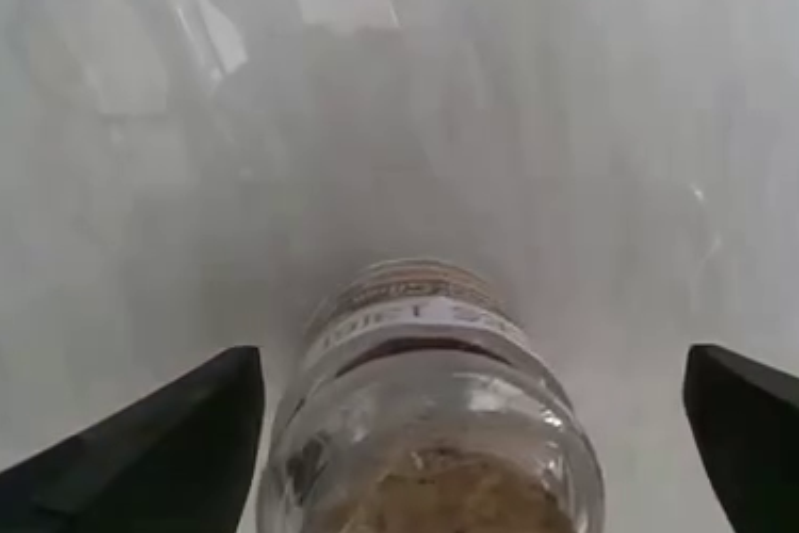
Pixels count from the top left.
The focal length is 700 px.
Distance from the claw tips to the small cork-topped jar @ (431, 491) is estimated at 3 cm.
